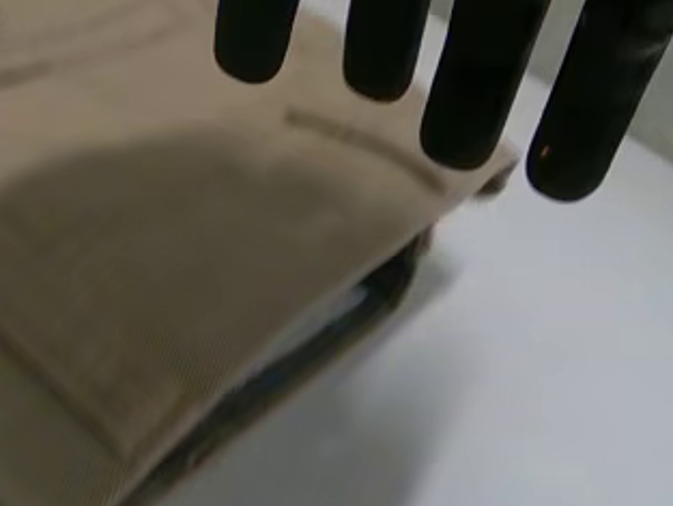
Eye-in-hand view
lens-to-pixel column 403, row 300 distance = 266mm
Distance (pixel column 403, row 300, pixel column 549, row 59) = 434mm
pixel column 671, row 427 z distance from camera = 288mm
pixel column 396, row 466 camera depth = 202mm
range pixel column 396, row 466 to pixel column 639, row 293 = 211mm
